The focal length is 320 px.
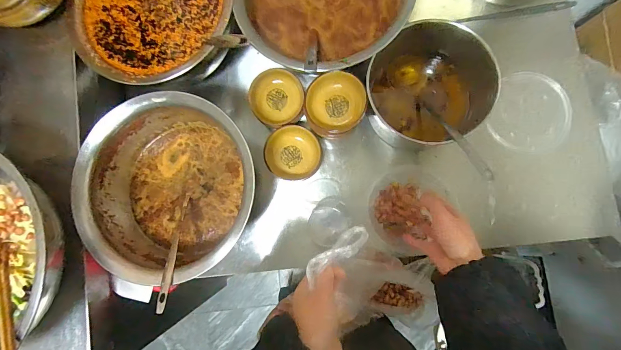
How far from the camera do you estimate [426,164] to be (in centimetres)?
61.6

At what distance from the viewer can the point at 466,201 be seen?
58.8cm

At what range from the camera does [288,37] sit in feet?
1.816

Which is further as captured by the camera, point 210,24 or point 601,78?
point 601,78

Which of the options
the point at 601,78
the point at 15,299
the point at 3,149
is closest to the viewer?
the point at 15,299

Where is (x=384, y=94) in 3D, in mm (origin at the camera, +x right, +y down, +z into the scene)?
(139, -154, 601)

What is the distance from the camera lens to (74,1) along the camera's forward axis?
0.537 m

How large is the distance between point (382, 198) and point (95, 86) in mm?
570

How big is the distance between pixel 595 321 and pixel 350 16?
105.0cm

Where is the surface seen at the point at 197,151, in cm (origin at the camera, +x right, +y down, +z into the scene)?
(-21.4, -4.5, 58.7)

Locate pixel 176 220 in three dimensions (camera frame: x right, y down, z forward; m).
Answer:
(-0.246, 0.084, 0.572)

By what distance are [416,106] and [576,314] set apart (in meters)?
0.866

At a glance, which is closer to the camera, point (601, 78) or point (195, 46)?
point (195, 46)

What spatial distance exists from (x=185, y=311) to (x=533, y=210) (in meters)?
0.781

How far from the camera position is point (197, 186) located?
0.578 m

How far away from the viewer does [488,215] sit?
58.6 centimetres

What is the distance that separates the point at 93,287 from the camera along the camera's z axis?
1.618 ft

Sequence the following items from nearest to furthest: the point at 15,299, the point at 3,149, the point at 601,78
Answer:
1. the point at 15,299
2. the point at 3,149
3. the point at 601,78

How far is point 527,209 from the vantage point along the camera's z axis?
588 millimetres

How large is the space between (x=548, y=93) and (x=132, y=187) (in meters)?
0.782

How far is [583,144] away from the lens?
0.575 meters

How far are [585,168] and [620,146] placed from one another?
5.03 inches

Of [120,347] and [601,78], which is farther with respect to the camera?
[601,78]
